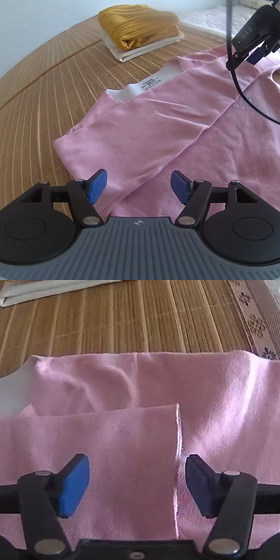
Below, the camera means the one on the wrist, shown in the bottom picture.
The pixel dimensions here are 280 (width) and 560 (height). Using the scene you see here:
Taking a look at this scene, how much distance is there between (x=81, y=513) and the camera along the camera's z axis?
17.5 cm

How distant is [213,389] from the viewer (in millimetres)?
186

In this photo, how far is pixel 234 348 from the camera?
0.21 meters

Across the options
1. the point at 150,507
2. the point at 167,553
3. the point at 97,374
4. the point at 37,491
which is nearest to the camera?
the point at 167,553

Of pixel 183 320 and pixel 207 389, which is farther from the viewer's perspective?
pixel 183 320

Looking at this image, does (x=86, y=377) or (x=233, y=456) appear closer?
(x=233, y=456)

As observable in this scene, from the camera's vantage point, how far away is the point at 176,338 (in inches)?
8.84

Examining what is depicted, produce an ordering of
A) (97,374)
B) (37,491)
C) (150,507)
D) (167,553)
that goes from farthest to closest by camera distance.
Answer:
(97,374), (150,507), (37,491), (167,553)

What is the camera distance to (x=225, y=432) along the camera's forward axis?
7.07 inches

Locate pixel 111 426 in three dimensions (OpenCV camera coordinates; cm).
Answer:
(-1.8, 0.4, 19.2)

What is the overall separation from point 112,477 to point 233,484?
10.3 centimetres

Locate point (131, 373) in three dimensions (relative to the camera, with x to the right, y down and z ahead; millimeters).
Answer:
(-6, -33, 210)

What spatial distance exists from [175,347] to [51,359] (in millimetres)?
99

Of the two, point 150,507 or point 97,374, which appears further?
point 97,374

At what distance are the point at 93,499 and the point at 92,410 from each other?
63 mm

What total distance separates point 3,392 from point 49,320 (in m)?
0.08

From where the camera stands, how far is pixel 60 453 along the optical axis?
0.19 m

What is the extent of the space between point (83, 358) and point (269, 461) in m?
0.15

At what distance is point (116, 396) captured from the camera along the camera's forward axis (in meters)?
0.20

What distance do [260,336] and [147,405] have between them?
104 mm

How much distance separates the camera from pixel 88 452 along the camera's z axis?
0.618 feet

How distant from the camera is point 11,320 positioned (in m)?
0.28

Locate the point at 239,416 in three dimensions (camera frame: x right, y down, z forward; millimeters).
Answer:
(63, -1, 181)
